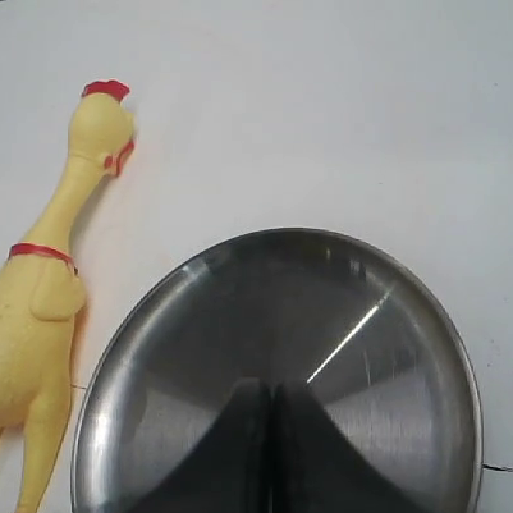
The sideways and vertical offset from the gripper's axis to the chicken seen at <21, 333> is 16.4 centimeters left and 11.2 centimeters down.
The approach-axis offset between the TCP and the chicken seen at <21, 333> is 29.8 centimeters.
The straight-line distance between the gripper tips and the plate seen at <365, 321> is 27.4 centimeters.
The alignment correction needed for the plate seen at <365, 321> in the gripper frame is 6.5 centimeters right and 8.4 centimeters down.
